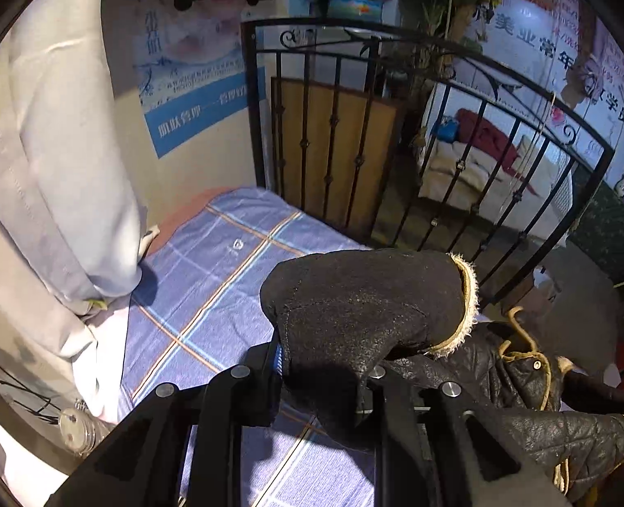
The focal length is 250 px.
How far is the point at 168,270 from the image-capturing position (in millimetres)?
525

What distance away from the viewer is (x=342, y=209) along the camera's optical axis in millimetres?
1076

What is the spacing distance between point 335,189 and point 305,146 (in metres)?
0.21

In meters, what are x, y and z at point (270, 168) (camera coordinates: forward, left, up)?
(1.159, 0.199, 0.413)

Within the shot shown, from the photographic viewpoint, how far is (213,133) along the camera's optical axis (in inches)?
31.41

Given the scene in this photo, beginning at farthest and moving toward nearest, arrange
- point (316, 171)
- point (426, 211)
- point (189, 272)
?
point (426, 211) > point (316, 171) > point (189, 272)

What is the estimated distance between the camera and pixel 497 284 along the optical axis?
42.56 inches

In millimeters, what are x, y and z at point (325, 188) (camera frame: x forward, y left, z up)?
(1039, -56, 275)

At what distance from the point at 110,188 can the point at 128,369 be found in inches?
13.91

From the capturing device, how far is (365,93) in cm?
68.1

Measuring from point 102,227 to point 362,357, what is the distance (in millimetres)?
366

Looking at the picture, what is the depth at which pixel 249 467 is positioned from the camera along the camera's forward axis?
0.29 meters

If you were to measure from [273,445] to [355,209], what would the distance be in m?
0.91

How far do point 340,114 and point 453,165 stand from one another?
2.270 ft

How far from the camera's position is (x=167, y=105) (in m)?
0.57

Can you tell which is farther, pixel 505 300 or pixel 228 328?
pixel 505 300

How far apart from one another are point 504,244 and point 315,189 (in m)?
1.25

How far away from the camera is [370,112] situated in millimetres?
719

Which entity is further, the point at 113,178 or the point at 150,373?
the point at 150,373

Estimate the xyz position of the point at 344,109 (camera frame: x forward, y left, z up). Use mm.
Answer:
(753, -113, 490)

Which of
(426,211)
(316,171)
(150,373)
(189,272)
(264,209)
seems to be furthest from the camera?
(426,211)

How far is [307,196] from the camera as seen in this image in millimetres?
1121

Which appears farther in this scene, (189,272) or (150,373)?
(189,272)
